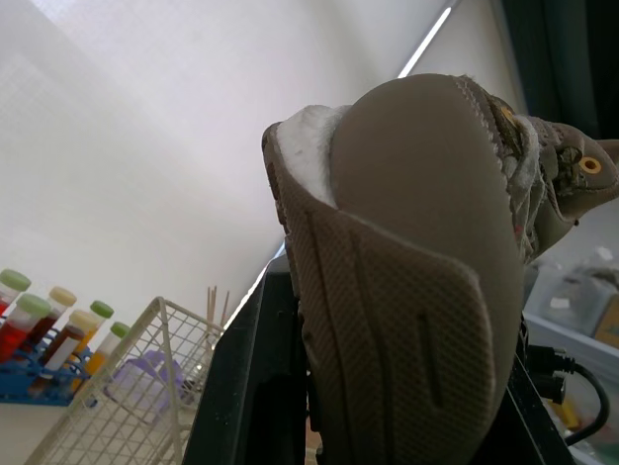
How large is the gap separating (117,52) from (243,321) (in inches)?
33.58

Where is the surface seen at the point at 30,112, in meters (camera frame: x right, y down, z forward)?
(-0.494, -0.213, 0.685)

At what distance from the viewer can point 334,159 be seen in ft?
0.22

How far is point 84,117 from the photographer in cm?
74.2

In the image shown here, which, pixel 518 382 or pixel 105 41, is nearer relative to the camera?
pixel 518 382

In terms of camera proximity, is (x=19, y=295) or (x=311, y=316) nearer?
(x=311, y=316)

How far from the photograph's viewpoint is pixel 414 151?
0.206ft

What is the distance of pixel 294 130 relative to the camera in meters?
0.07

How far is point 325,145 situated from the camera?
0.230ft

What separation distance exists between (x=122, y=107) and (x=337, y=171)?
0.85m

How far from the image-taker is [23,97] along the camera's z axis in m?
0.67

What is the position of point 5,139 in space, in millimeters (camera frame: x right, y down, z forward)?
(-528, -161, 673)

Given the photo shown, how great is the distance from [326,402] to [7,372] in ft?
1.74

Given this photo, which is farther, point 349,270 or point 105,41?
point 105,41

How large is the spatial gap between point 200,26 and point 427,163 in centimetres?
91.1

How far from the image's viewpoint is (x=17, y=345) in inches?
17.61

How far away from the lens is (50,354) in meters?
0.48

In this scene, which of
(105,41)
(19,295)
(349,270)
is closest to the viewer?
(349,270)

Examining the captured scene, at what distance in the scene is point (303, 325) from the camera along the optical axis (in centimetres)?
6.6

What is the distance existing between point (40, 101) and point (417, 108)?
826mm

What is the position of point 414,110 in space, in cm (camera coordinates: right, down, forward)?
(1.8, -2.1, 6.6)

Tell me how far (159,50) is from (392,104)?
2.846 feet

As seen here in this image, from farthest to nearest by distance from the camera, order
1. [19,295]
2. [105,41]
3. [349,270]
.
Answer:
[105,41] → [19,295] → [349,270]
